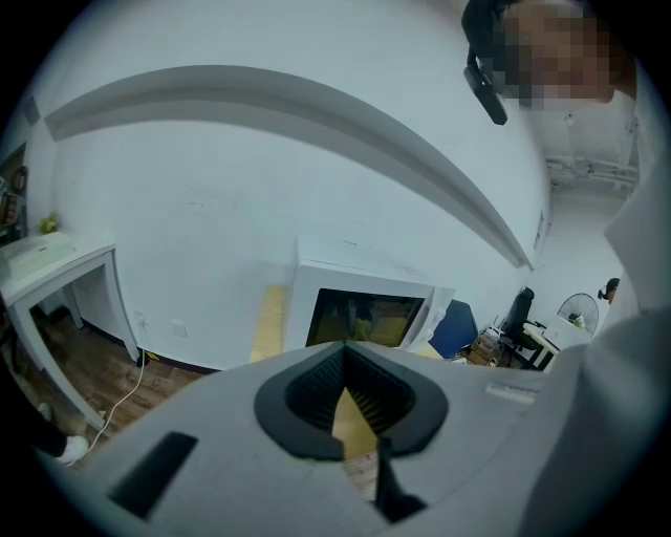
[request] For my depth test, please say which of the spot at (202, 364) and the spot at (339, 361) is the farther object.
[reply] the spot at (202, 364)
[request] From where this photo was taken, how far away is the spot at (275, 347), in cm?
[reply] about 35.8 centimeters
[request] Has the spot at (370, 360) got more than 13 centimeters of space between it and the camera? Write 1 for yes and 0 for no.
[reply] 0
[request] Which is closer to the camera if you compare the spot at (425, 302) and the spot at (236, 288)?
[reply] the spot at (425, 302)
